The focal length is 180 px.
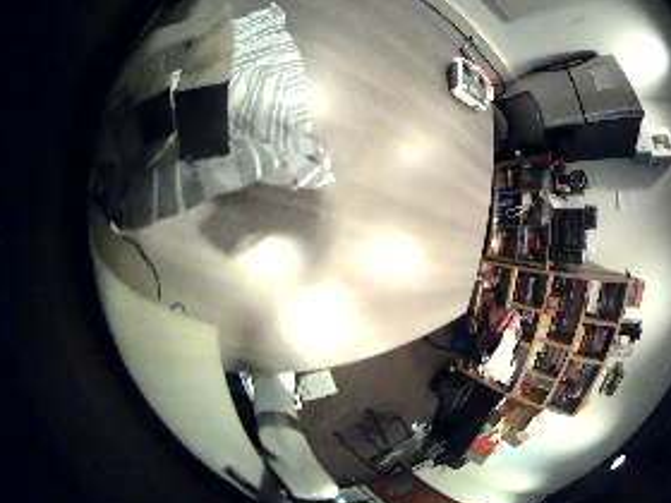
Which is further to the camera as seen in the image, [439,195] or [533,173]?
[533,173]

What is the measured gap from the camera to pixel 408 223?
0.352 meters

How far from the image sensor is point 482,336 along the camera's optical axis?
1.057m

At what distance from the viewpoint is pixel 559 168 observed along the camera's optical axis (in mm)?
658

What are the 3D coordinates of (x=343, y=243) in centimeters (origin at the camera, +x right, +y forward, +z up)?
(1.4, 32.6, 1.4)

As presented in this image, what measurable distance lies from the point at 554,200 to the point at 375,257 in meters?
1.801

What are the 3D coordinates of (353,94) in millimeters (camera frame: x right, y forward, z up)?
(7, 268, 292)

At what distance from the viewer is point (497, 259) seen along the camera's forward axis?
143.9 centimetres

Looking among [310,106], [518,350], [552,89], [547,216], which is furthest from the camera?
[518,350]

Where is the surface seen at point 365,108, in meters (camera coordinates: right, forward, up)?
(0.035, 0.280, 0.270)

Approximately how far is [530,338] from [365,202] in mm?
2237

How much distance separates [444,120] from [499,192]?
5.950 ft

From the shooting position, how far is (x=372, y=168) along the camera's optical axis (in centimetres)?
31.1

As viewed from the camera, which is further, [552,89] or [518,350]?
[518,350]

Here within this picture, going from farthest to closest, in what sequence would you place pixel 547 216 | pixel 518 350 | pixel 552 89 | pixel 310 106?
1. pixel 518 350
2. pixel 547 216
3. pixel 552 89
4. pixel 310 106

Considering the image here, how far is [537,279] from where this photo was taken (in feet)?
3.568

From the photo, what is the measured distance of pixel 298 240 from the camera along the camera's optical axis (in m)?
0.308

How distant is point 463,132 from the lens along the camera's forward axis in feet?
1.132

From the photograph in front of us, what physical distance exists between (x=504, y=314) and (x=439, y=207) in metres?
1.266

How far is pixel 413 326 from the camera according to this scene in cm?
41.0

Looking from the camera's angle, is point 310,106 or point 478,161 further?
point 478,161

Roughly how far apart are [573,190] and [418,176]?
189.3 centimetres

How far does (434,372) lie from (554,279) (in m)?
1.636
